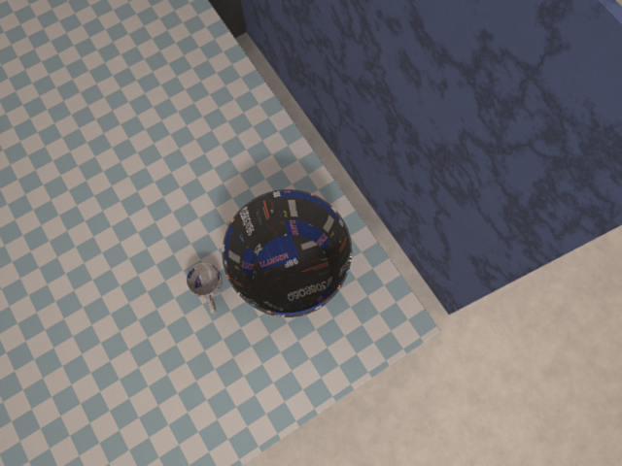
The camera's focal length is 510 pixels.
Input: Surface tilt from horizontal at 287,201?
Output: approx. 85°
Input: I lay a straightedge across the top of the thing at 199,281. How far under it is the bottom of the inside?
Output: approx. 5.3 cm
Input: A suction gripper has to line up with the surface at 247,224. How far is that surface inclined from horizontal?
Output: approx. 82°
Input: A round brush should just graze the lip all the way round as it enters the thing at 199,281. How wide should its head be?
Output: approx. 7.0 cm
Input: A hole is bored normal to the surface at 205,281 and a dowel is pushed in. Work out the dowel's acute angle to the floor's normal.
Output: approx. 0°
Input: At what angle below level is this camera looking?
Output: approx. 73°
